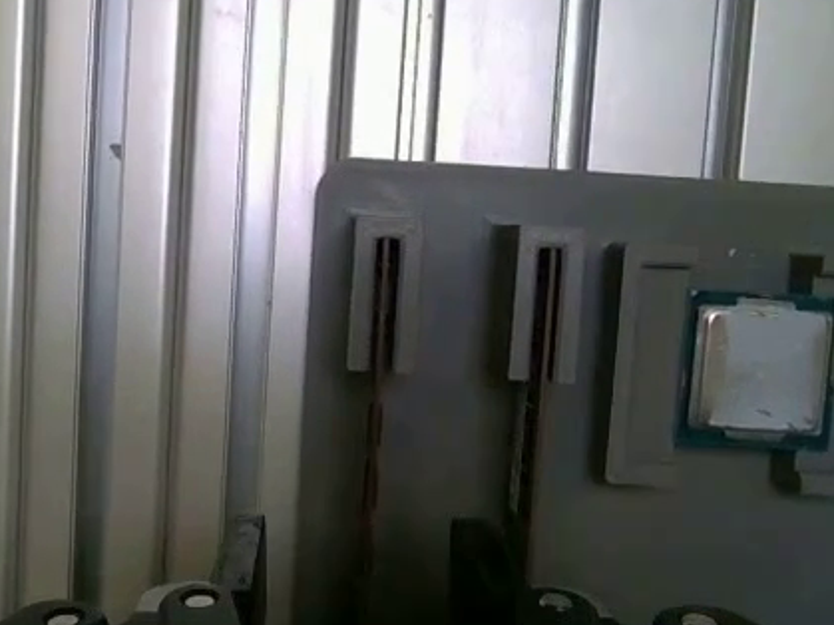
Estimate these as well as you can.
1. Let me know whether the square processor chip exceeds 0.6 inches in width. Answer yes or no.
Yes.
